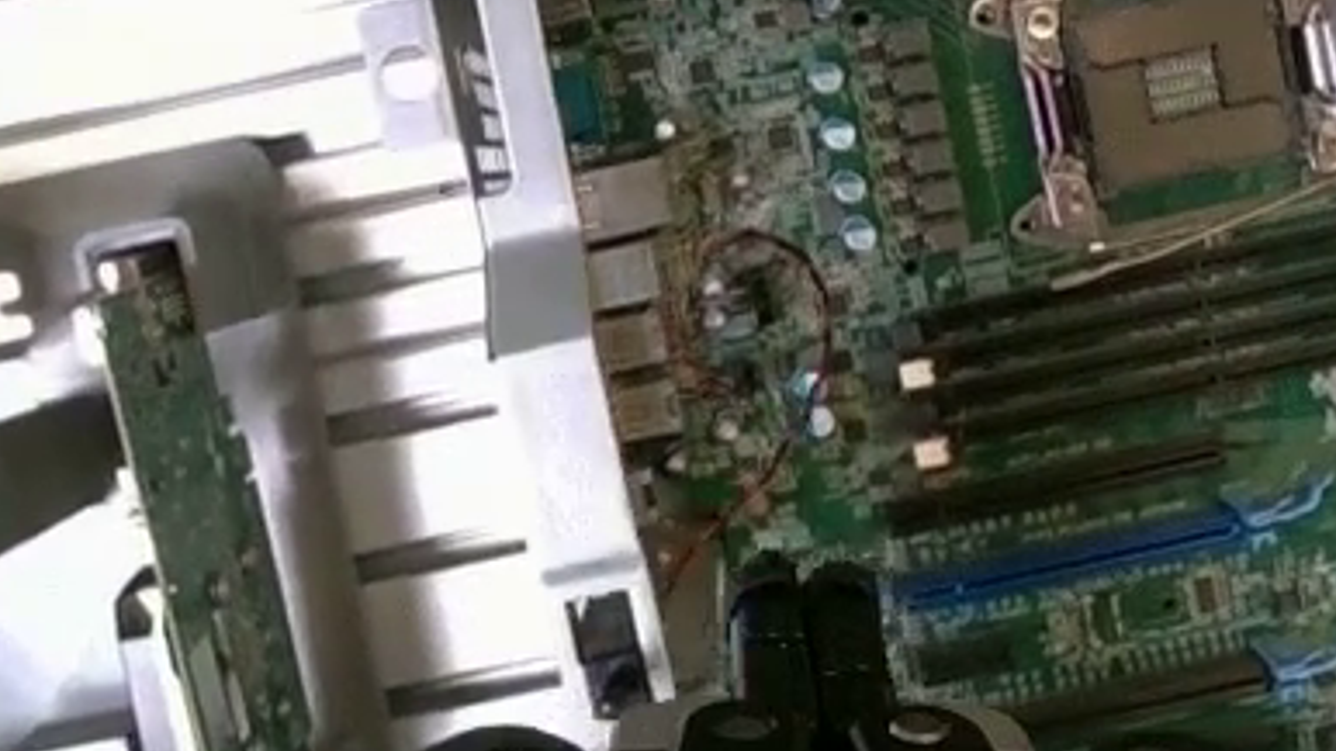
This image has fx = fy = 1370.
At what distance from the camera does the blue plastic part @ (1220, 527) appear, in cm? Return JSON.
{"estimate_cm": 35.6}

